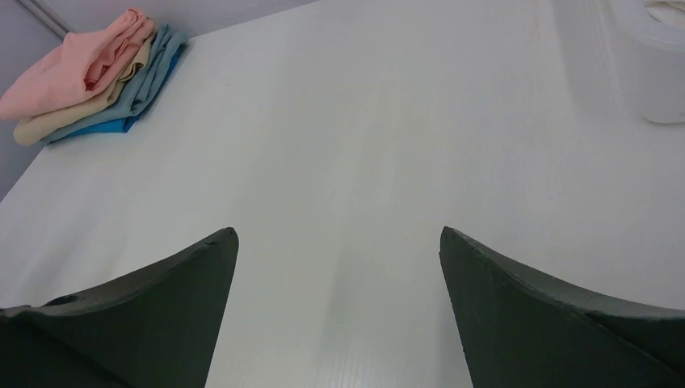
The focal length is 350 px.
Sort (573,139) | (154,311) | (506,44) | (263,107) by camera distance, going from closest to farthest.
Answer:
1. (154,311)
2. (573,139)
3. (506,44)
4. (263,107)

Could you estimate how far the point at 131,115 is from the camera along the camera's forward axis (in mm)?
575

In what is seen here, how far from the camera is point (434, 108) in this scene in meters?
0.353

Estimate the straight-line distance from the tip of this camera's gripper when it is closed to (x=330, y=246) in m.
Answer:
0.167

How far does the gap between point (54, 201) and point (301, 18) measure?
1.637 ft

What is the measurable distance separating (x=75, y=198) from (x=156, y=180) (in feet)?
0.568

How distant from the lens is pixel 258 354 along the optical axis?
28.6cm

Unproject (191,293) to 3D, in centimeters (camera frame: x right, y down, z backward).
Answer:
(-4.5, 2.9, -10.4)

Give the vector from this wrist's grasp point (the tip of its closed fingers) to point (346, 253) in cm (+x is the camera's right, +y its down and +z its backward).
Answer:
(0.6, 3.3, -15.5)

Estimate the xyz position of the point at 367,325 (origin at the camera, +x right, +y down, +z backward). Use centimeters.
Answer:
(2.0, 9.9, -26.5)

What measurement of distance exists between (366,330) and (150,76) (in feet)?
1.936

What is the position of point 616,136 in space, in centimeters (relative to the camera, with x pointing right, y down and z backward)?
(21.4, -4.6, -26.7)

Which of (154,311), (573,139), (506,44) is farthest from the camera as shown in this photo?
(506,44)

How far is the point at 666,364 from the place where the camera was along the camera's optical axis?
0.164ft

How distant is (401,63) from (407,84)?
0.038 m

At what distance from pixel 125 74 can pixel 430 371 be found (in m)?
0.632

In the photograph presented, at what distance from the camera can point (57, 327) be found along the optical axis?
0.056m

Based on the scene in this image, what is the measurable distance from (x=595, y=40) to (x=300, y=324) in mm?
370

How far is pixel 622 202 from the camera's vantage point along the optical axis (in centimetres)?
24.2

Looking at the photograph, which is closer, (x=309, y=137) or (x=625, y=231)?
(x=625, y=231)

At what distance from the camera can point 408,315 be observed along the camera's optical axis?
25.7cm

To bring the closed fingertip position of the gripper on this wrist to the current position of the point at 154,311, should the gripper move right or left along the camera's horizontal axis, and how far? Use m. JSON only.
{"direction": "left", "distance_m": 0.044}

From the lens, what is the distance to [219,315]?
0.420 ft

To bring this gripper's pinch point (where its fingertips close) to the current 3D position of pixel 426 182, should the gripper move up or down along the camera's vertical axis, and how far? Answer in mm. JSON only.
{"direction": "up", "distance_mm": 29}

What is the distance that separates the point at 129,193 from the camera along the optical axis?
1.592 ft

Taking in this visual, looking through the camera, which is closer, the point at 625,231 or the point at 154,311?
the point at 154,311
